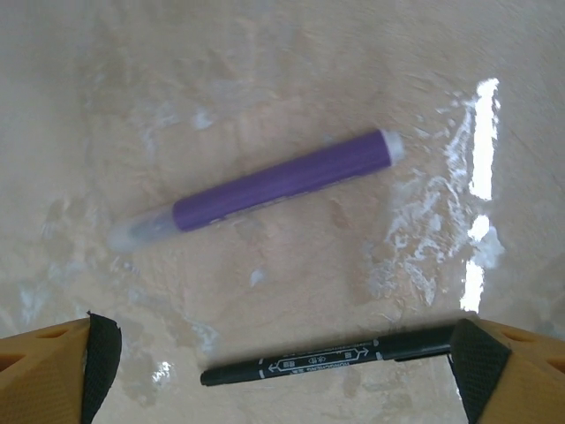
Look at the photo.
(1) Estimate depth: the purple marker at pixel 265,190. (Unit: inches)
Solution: 5.7 in
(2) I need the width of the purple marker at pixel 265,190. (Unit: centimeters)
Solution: 1.4 cm
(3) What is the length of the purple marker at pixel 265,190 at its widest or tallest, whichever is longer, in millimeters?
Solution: 143 mm
